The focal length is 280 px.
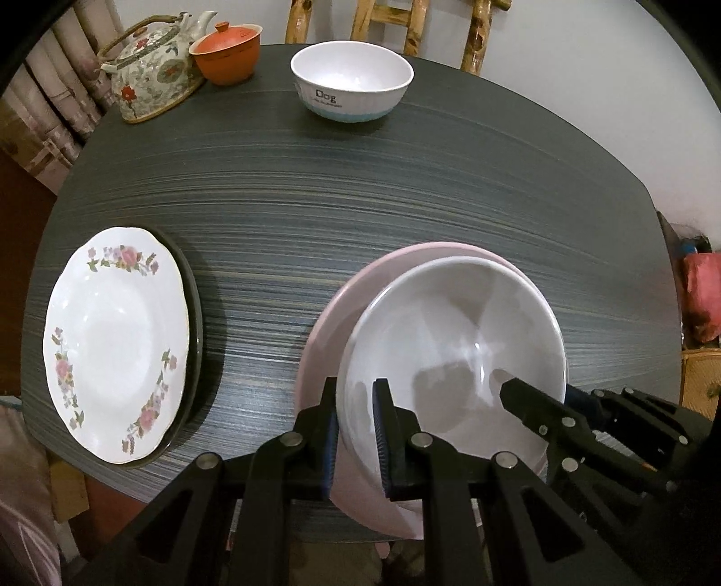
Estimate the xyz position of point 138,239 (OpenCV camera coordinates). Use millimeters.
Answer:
(-158, -52, 151)

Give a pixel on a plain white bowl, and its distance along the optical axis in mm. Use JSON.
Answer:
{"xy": [451, 343], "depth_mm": 155}

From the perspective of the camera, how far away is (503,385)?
130 millimetres

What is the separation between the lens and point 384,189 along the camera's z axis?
0.734 ft

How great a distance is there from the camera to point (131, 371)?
153 millimetres

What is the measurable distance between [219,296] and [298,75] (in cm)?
19.7

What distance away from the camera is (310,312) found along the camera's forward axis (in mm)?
197

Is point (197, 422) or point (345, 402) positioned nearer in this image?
point (345, 402)

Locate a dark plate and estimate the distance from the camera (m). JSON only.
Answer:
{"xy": [194, 325], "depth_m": 0.152}

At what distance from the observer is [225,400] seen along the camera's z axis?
17.8 centimetres

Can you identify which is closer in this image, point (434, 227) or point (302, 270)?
point (302, 270)

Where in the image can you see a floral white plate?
(117, 343)

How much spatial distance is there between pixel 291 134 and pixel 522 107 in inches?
14.71

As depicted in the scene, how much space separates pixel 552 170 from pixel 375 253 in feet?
0.973

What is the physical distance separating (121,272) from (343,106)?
0.226 m

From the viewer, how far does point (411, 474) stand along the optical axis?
0.067 meters

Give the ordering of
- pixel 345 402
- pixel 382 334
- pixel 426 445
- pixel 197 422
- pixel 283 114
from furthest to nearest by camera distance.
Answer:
pixel 283 114 > pixel 197 422 > pixel 382 334 > pixel 345 402 > pixel 426 445

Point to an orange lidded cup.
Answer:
(228, 52)

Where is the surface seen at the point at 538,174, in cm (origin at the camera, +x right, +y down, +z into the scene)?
(23.0, -17.2, 26.0)

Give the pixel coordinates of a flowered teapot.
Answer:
(153, 72)

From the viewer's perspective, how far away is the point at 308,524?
0.547 feet

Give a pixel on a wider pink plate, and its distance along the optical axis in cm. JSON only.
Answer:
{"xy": [334, 307], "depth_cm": 11.2}

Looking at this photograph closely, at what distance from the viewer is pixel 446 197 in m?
0.231
